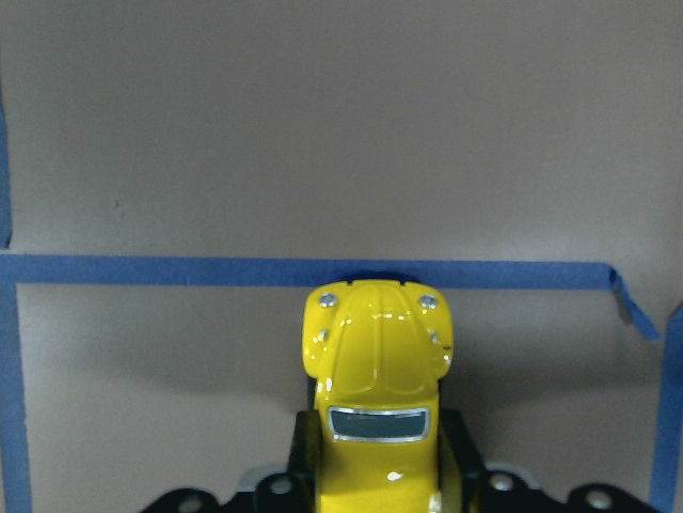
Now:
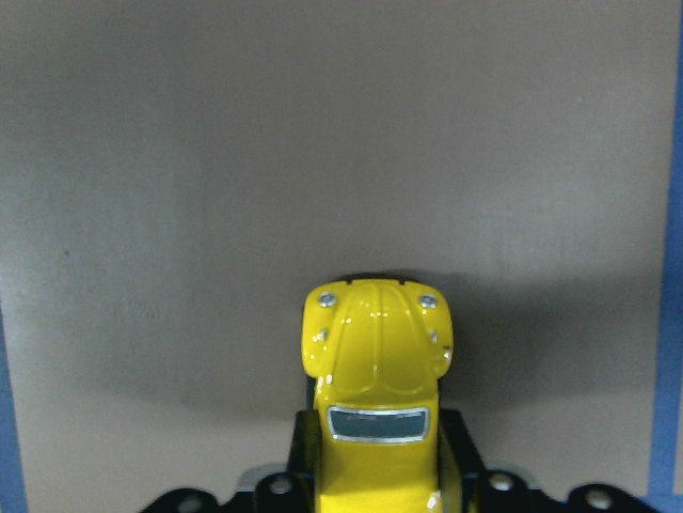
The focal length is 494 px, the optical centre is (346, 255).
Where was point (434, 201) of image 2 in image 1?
out of view
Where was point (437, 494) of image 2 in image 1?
moved
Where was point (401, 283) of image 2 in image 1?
moved
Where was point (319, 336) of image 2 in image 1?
moved
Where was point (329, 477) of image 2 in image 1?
moved
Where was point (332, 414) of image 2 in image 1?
moved
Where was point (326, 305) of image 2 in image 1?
moved
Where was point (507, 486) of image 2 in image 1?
on the gripper
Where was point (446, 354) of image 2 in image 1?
moved
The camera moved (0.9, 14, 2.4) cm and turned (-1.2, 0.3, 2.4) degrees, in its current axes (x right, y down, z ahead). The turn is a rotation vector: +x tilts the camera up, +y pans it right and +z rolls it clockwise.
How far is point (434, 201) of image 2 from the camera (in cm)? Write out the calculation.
In image 1: out of view, so can't triangulate
Depth ~ 17.2 cm
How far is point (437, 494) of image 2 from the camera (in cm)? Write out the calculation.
In image 1: it moved, so can't triangulate
Depth ~ 14.3 cm
